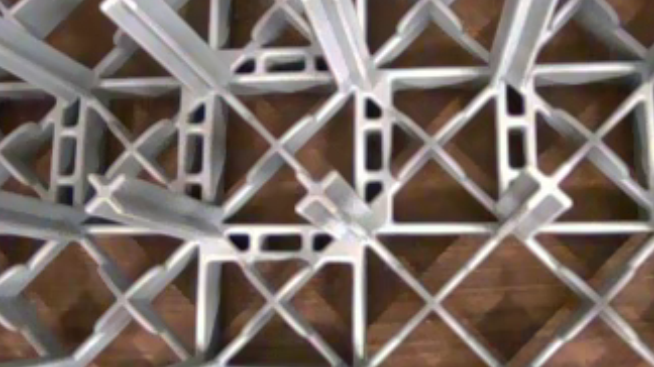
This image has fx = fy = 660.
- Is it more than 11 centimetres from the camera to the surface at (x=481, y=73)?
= yep
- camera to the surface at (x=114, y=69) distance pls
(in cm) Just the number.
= 25.5
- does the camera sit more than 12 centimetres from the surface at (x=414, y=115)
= yep
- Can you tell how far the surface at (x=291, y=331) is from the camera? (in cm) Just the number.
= 23.4
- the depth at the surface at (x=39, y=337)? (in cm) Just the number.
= 24.0
